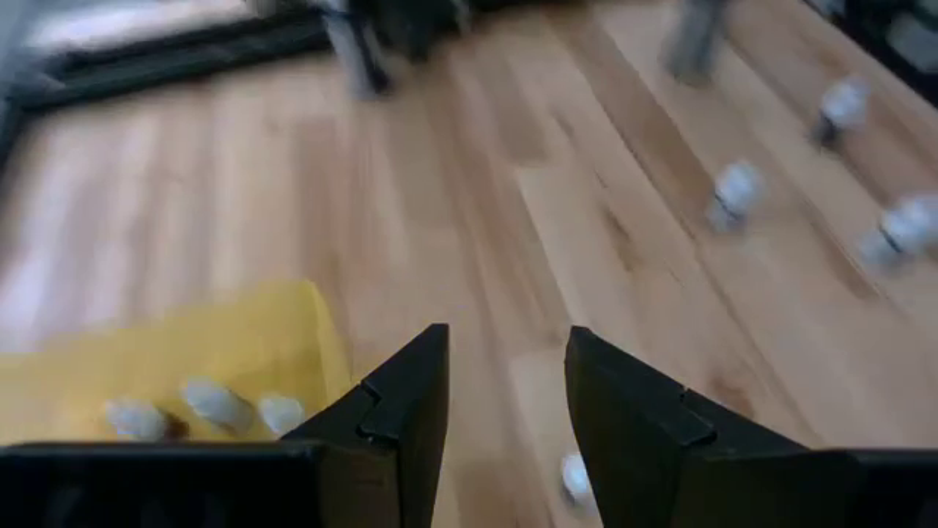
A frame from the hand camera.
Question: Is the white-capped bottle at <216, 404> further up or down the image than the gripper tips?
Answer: down

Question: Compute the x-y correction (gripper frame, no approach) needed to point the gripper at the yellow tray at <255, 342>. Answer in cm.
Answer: left: 14.5cm, then down: 8.7cm

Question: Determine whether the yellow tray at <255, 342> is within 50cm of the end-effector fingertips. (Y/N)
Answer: Y

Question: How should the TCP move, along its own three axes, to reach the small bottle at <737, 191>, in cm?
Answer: right: 15.2cm, then up: 0.1cm, then forward: 19.3cm

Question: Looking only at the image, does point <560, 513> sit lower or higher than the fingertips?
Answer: lower

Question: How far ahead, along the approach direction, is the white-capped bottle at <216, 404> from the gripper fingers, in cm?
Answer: 9.9cm

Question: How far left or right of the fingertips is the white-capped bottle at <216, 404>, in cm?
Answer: left: 13.7cm

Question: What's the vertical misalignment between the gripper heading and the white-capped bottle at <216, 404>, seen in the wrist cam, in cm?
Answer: down: 8.7cm

